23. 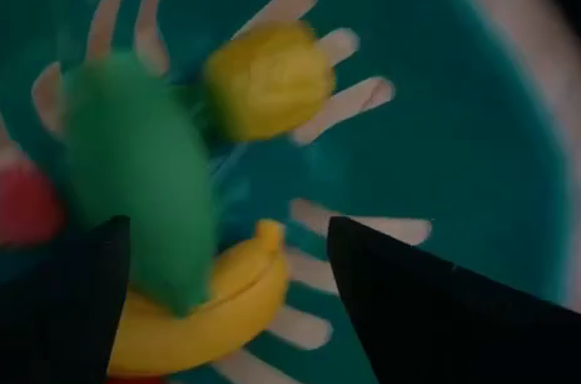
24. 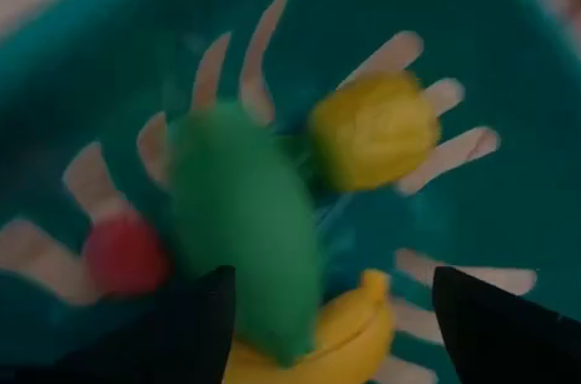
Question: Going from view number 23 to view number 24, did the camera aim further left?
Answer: yes

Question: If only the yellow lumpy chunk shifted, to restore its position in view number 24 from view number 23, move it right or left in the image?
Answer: right

